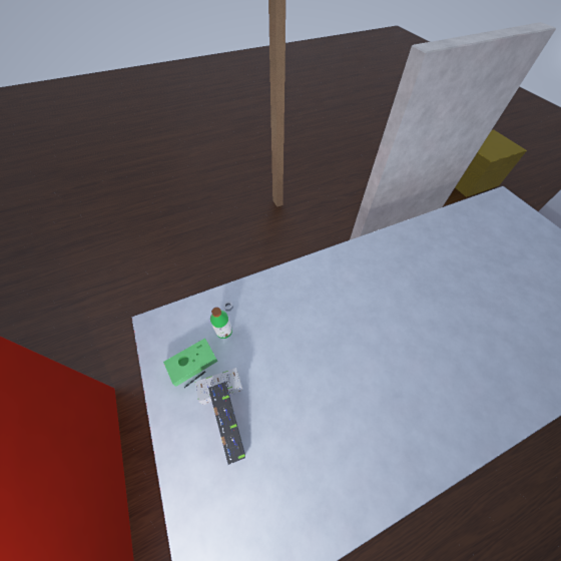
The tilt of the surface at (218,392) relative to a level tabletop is 18°.
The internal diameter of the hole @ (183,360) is 3 cm.
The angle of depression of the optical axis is 57°.
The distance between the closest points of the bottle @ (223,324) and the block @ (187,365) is 4 cm.
